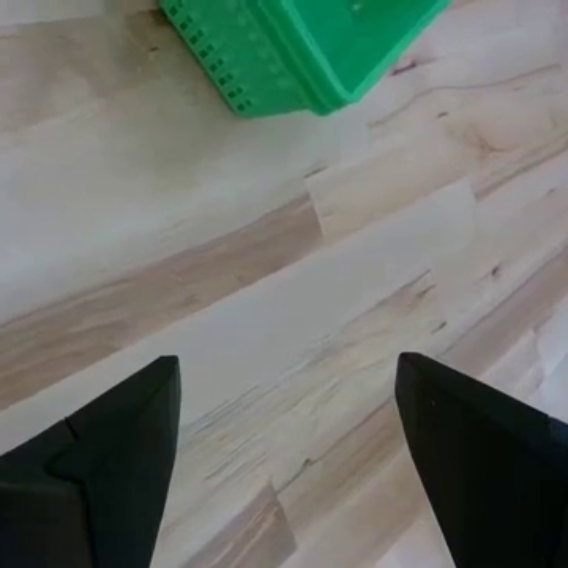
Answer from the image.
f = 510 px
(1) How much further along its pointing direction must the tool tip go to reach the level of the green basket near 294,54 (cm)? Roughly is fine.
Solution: Approx. 11 cm.
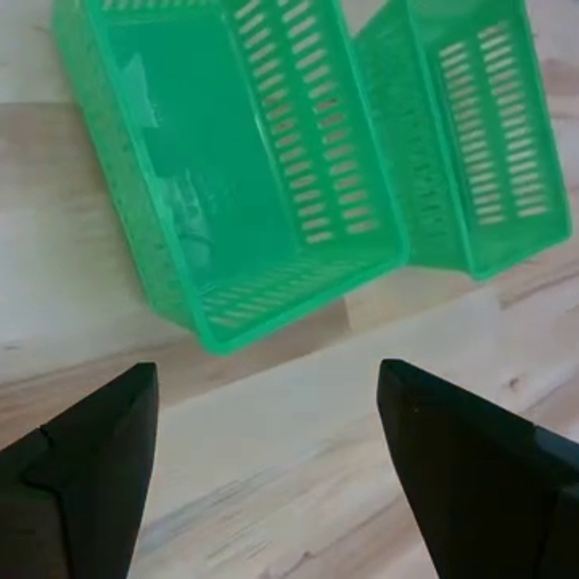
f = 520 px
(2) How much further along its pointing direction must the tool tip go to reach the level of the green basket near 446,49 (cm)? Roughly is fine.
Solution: Approx. 27 cm.
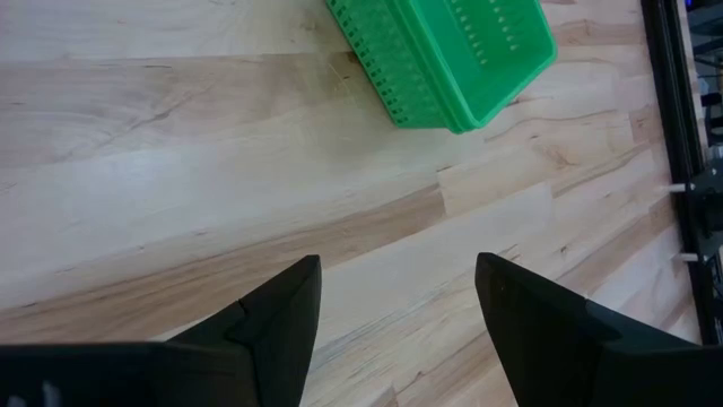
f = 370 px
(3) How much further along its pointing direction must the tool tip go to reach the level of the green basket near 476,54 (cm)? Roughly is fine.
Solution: Approx. 21 cm.
